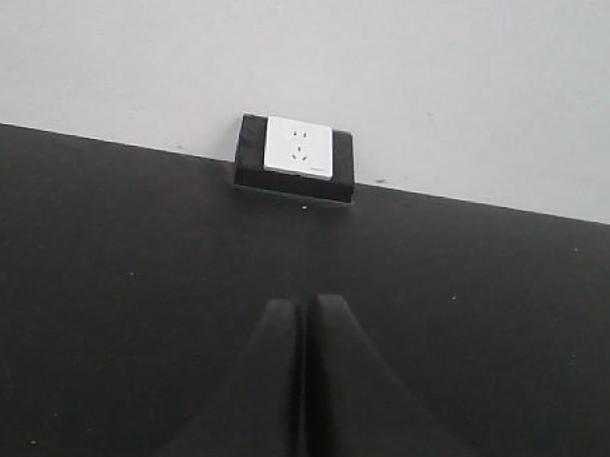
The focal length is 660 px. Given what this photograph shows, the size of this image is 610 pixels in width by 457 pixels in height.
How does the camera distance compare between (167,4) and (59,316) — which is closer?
(59,316)

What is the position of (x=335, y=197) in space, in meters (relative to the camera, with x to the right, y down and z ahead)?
(0.037, -0.038, 0.799)

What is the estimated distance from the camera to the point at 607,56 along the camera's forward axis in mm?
852

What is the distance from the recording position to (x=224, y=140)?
33.47 inches

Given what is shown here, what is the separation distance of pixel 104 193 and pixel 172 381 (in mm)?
310

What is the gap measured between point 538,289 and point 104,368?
0.450 meters

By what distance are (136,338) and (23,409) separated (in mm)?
95

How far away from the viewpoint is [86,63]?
0.792 meters

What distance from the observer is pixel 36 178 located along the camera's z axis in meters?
0.676

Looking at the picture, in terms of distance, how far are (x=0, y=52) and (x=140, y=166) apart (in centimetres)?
21.7

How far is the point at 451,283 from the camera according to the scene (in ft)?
2.141

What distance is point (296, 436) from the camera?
8.7 cm

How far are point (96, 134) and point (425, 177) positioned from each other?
1.432 feet

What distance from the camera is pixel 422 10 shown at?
804 millimetres

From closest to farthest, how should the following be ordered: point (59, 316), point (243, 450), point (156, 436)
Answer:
1. point (243, 450)
2. point (156, 436)
3. point (59, 316)

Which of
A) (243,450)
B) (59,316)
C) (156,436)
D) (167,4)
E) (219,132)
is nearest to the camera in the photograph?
(243,450)

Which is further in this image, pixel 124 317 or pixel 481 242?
pixel 481 242

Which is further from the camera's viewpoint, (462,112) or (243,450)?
(462,112)

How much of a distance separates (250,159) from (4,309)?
37.8 centimetres

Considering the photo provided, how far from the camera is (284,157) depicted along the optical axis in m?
0.793

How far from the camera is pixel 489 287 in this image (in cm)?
66.0

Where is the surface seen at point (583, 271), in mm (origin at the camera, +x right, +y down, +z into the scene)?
(316, 48, 759)

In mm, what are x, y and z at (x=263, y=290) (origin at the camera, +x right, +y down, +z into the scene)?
(-35, 52, 559)
